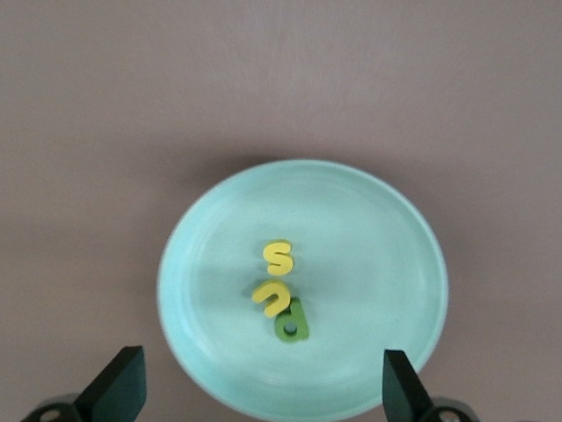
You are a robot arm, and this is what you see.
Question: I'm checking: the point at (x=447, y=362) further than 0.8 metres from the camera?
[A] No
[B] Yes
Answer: A

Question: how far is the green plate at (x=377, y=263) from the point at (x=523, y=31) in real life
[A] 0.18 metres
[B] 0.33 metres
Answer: A

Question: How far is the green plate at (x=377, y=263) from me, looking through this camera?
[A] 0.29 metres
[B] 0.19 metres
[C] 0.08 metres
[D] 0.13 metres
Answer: A

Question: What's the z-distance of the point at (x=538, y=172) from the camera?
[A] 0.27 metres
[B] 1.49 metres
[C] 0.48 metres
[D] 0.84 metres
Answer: A

